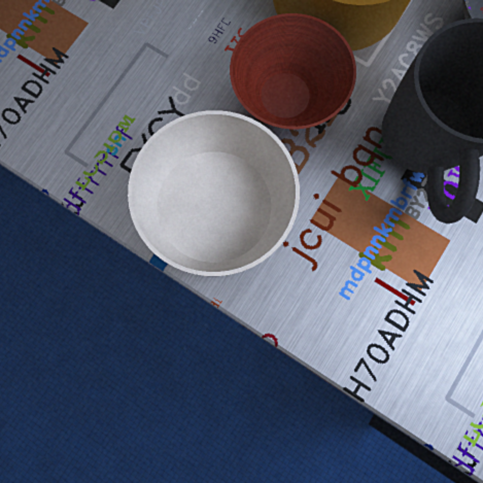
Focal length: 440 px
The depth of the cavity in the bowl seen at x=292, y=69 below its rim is 3 centimeters.
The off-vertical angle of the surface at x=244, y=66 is 34 degrees.
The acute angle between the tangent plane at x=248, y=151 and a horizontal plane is 67 degrees.
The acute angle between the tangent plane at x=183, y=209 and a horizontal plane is 0 degrees.
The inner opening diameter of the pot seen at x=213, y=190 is 10 centimeters.
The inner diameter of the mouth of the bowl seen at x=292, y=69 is 8 centimeters.
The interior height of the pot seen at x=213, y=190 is 3 centimeters.
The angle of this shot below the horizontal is 79 degrees.
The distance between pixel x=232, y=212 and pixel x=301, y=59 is 12 centimeters.
